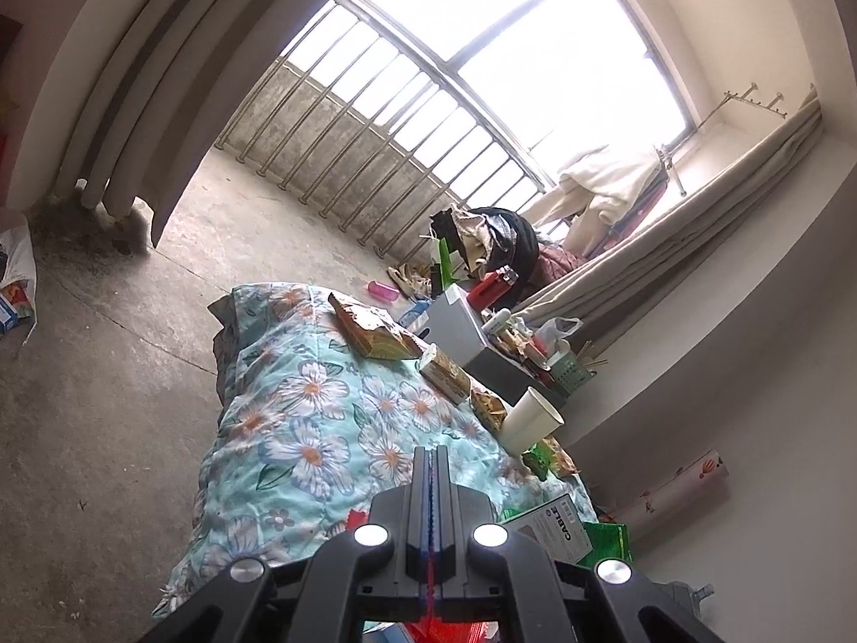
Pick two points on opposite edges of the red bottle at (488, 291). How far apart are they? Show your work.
True size ≈ 19.8 cm
Opposite edges: (472, 308), (511, 268)
Apparent size = sqrt((511 - 472)^2 + (308 - 268)^2) = 56 px
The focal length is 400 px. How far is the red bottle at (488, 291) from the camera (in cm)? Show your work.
Depth = focal length * true size / apparent size = 400 * 19.8 / 56 = 141.4 cm
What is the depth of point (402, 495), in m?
0.101
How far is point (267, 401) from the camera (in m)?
0.324
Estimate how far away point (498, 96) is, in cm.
202.1
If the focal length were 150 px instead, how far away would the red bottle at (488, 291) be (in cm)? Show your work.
Depth = focal length * true size / apparent size = 150 * 19.8 / 56 = 53.0 cm
